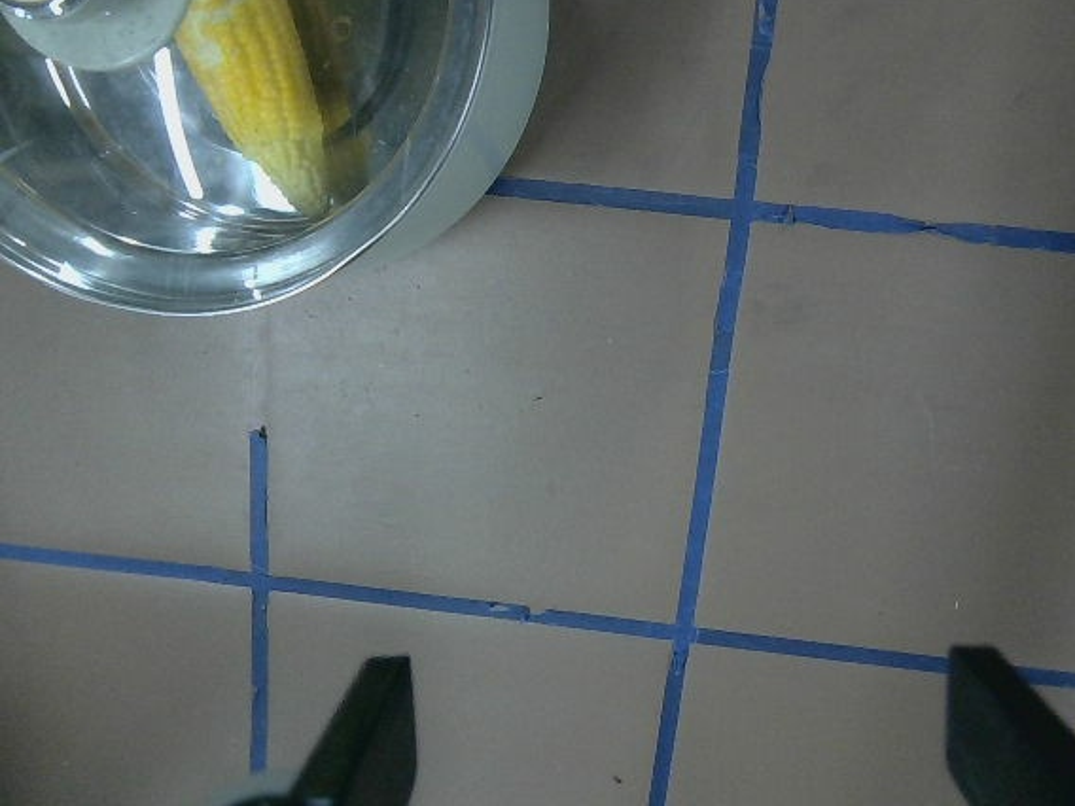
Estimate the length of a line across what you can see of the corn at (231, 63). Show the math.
Physical span ≈ 4.4 cm
Edges: (194, 77), (299, 40)
Span in pixels = √((299 - 194)² + (77 - 40)²) = 111 px
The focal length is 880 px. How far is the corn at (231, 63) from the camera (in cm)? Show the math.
Depth = focal length · physical span / span in pixels = 880 · 4.4 / 111 = 34.9 cm
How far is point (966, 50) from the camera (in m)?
0.412
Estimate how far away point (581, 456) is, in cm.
47.7
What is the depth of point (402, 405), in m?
0.477
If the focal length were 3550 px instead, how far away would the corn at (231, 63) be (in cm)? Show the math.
Depth = focal length · physical span / span in pixels = 3550 · 4.4 / 111 = 140.7 cm
